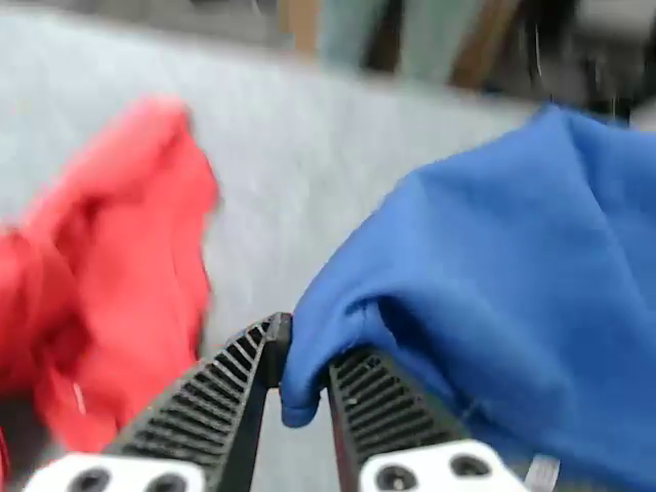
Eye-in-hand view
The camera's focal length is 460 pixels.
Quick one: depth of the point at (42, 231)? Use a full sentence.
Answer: Along the camera's viewing axis, the point at (42, 231) is 33.5 centimeters out.
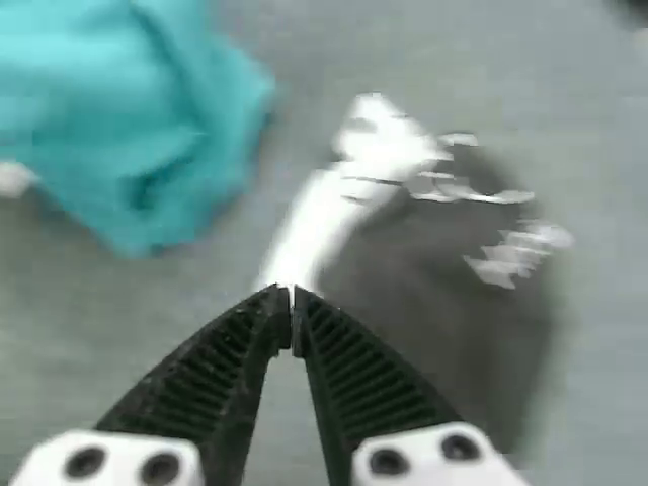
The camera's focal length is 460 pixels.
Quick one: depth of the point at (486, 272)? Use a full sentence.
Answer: Along the camera's viewing axis, the point at (486, 272) is 28.0 centimeters out.
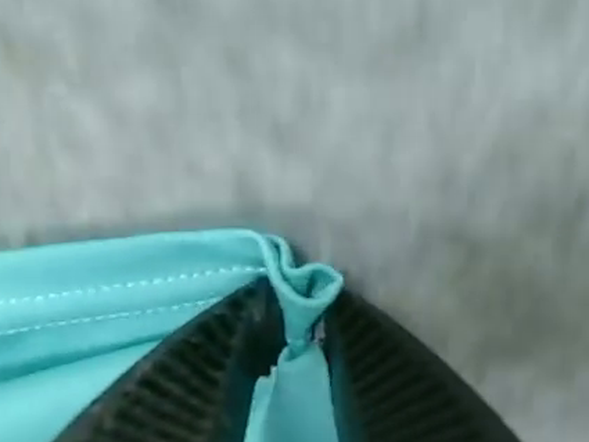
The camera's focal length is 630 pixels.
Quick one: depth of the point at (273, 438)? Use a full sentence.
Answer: Along the camera's viewing axis, the point at (273, 438) is 13.0 centimeters out.
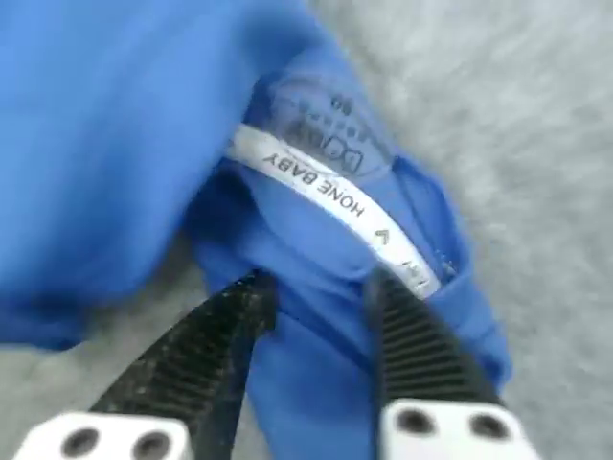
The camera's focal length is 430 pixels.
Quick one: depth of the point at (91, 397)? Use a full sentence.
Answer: Along the camera's viewing axis, the point at (91, 397) is 15.2 centimeters out.
